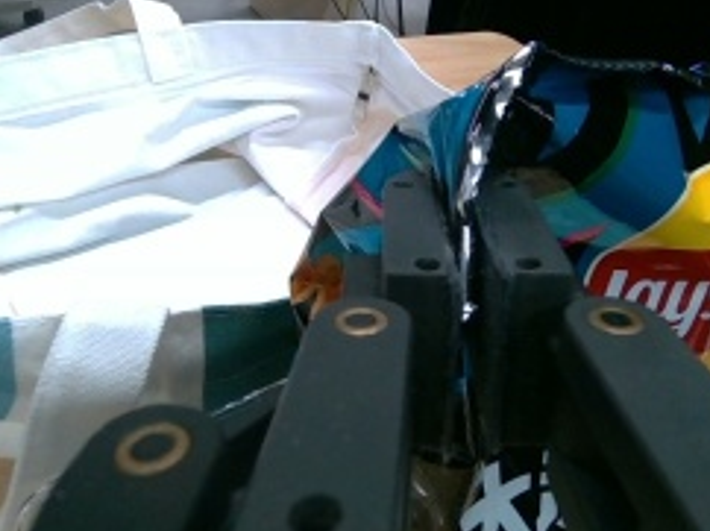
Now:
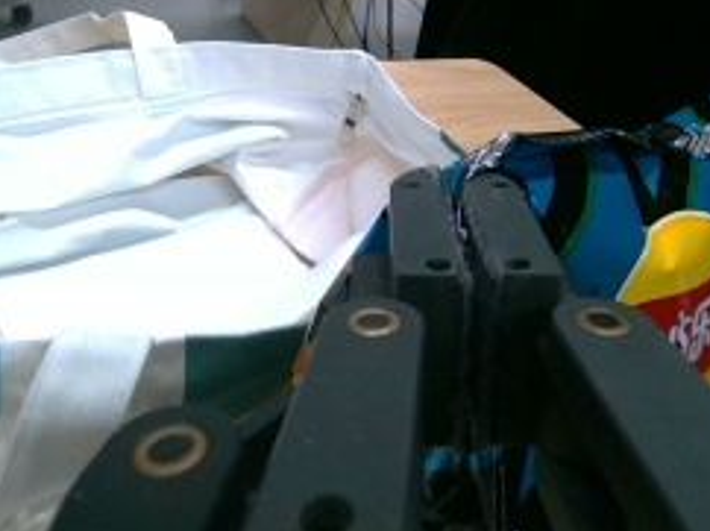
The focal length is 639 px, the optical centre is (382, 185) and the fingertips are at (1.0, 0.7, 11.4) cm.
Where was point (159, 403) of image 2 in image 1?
[179, 376]
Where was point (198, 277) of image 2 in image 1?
[216, 259]
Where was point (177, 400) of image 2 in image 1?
[197, 373]
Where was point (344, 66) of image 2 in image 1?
[355, 38]
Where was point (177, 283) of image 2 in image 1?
[196, 265]
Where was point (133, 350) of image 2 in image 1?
[148, 321]
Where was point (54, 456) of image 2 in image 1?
[72, 434]
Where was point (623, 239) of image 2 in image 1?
[659, 181]
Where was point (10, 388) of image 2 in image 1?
[25, 366]
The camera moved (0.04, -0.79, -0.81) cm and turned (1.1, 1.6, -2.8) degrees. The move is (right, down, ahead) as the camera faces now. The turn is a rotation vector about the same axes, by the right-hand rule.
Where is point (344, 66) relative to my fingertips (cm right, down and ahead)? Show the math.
In image 1: (355, 38)
Lens distortion: small
With the camera's turn undone = (355, 38) rotated by (-1.1, -1.6, 2.8) degrees = (344, 49)
Disparity in y = 49 - 66 = -17 px
Pixels from centre = 49 - 185 = -136 px
Depth = (focal length * move down - pixels from centre * move ahead) / disparity = (639 * (-0.79) - (-136) * (-0.81)) / (-17) = (-504.81 - 110.16) / (-17) = -614.97 / (-17) = 36.2 cm
Right of the camera = (x - centre x) * depth / focal length = (344 - 382) * 36.2 / 639 = -2.2 cm
Down from the camera = (y - centre y) * depth / focal length = (66 - 185) * 36.2 / 639 = -6.7 cm
From the fingertips = (right, down, depth) - fingertips = (-2.2, -6.7, 36.2) - (1.0, 0.7, 11.4) = (-3.2, -7.4, 24.8) cm
If I closed now, would that point be between the fingertips? no
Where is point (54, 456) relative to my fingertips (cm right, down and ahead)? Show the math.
In image 1: (72, 434)
Lens distortion: small
With the camera's turn undone = (72, 434) rotated by (-1.1, -1.6, 2.8) degrees = (35, 436)
Disparity in y = 436 - 456 = -20 px
Pixels from centre = 436 - 185 = 251 px
Depth = (focal length * move down - pixels from centre * move ahead) / disparity = (639 * (-0.79) - 251 * (-0.81)) / (-20) = (-504.81 - (-203.31)) / (-20) = -301.5 / (-20) = 15.1 cm
Right of the camera = (x - centre x) * depth / focal length = (54 - 382) * 15.1 / 639 = -7.8 cm
Down from the camera = (y - centre y) * depth / focal length = (456 - 185) * 15.1 / 639 = 6.4 cm
From the fingertips = (right, down, depth) - fingertips = (-7.8, 6.4, 15.1) - (1.0, 0.7, 11.4) = (-8.8, 5.7, 3.7) cm
If I closed now, would that point be between the fingertips? no
